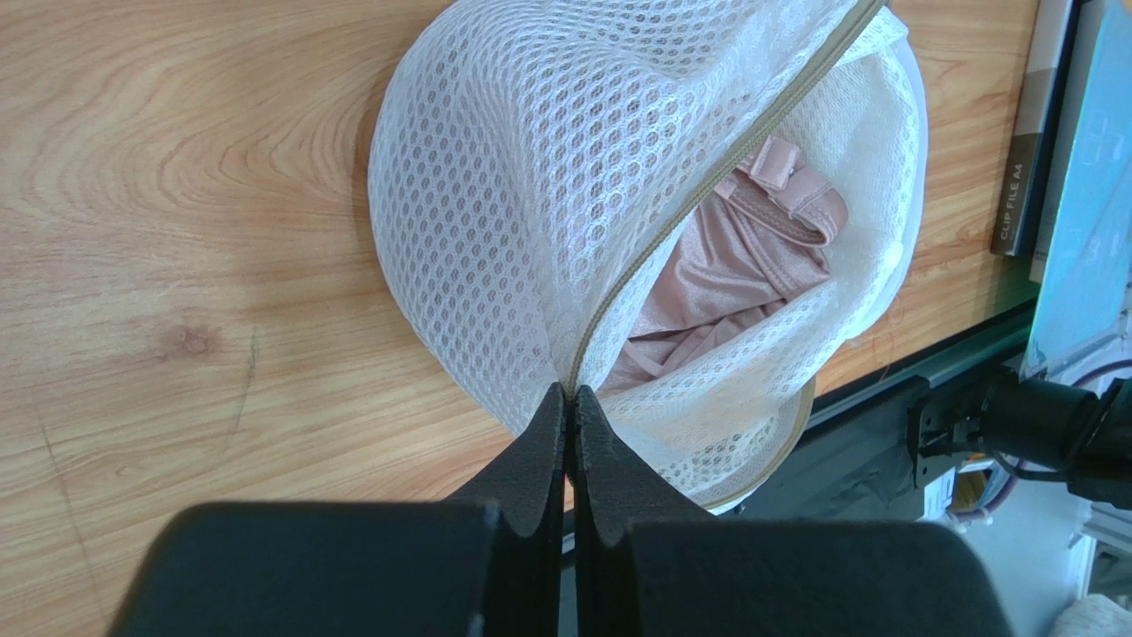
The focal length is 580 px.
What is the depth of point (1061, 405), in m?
0.40
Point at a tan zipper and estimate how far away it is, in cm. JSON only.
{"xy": [838, 41], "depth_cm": 13.1}
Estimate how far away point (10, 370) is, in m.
0.15
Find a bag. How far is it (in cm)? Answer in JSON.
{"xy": [576, 111], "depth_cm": 13.8}
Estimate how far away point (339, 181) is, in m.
0.19
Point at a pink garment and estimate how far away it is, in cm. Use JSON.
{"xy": [745, 264], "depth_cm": 22.1}
